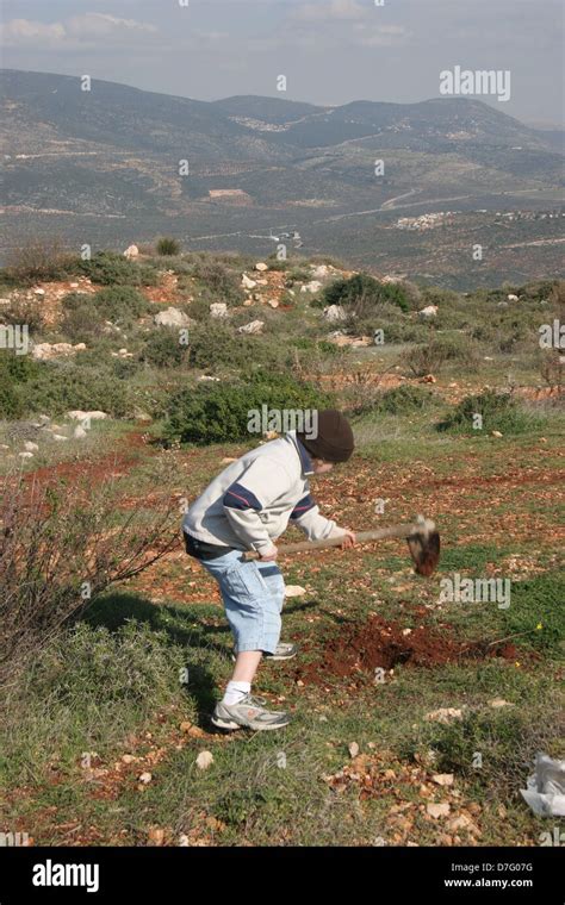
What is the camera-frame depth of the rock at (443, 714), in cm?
406.4
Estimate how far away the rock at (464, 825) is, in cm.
334.8
